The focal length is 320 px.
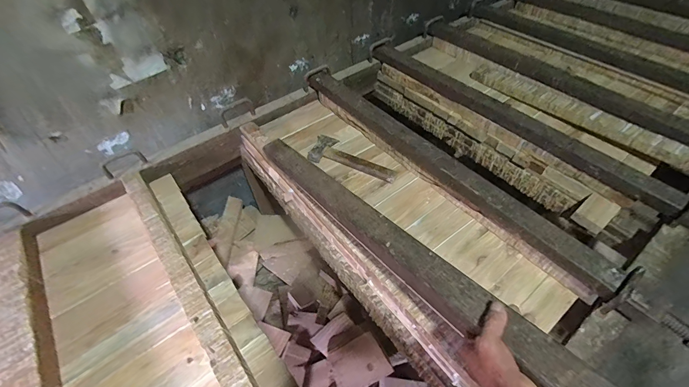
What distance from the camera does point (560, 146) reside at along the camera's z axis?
0.90 meters

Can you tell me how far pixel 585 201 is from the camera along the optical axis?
90.4 cm

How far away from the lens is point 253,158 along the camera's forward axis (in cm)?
108.9

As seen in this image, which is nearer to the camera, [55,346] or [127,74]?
[55,346]

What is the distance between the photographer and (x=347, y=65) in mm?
1381

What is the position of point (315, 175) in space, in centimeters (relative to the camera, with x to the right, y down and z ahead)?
(-7.0, -4.5, 79.0)

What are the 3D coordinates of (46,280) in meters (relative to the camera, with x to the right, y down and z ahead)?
(-0.744, 0.217, 0.804)

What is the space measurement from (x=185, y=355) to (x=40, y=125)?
726 millimetres

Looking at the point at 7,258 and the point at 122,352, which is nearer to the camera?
the point at 122,352

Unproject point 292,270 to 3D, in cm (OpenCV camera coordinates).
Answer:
(-22.3, 32.7, 136.8)

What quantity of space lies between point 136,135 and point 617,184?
1373 millimetres

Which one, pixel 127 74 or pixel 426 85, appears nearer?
pixel 127 74

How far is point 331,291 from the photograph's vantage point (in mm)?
1281

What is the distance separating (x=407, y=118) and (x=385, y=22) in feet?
1.45

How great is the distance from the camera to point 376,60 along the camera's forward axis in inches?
51.73

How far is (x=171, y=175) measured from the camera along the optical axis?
3.363 feet

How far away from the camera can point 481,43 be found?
1275 mm

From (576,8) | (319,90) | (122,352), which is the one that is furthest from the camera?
(576,8)

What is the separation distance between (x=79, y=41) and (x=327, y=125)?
27.62 inches

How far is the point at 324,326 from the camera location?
1219 millimetres

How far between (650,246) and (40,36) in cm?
145.6

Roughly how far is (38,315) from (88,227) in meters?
0.34

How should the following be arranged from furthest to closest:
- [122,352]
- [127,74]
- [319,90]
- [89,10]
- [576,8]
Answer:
1. [576,8]
2. [319,90]
3. [127,74]
4. [89,10]
5. [122,352]
